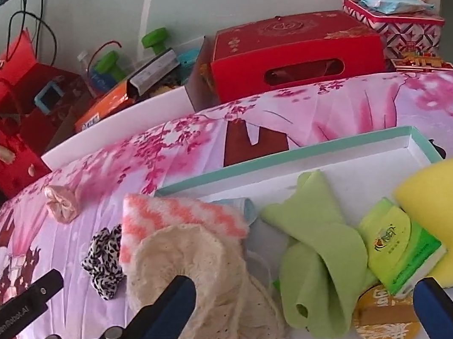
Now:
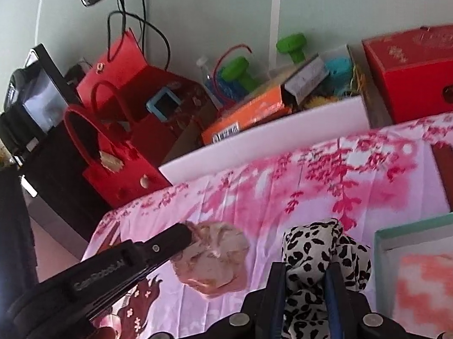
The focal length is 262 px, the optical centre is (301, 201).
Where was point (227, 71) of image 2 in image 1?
[101, 65]
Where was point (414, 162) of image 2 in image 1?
[210, 136]
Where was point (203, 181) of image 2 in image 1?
[71, 165]
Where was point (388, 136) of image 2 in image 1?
[199, 117]
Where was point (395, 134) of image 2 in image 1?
[205, 115]
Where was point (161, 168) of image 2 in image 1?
[43, 157]
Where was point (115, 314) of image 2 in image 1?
[13, 285]
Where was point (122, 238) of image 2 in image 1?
[15, 222]
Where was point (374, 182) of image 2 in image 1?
[176, 155]
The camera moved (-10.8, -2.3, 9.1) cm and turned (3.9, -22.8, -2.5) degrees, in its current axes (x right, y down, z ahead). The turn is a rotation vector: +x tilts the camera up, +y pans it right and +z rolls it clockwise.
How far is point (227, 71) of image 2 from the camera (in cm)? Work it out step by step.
Same point in image 1: (101, 65)
Lens distortion: too large to triangulate
Depth by eye ~ 54.8 cm
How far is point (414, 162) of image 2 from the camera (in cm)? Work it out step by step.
Same point in image 1: (210, 136)
Lens distortion: too large to triangulate
Depth by eye ~ 27.3 cm
